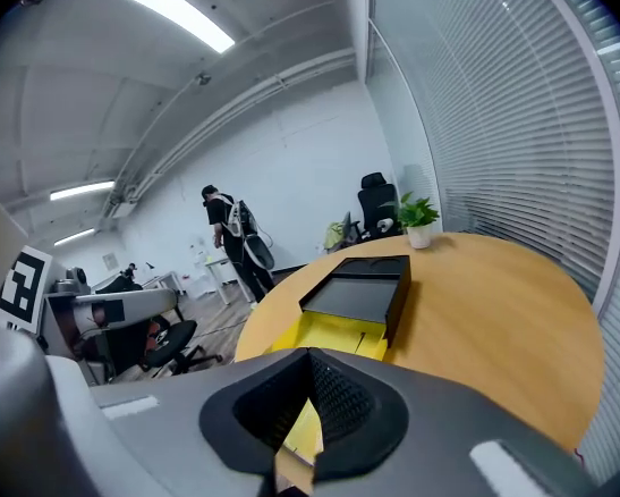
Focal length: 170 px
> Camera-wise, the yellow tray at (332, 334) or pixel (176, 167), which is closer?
yellow tray at (332, 334)
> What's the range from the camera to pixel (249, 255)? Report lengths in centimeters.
187.7
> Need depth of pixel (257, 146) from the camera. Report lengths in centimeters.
252.3
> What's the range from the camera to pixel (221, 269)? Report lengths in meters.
3.451
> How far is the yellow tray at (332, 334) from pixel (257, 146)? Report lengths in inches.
117.8
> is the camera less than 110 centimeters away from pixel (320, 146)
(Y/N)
N.
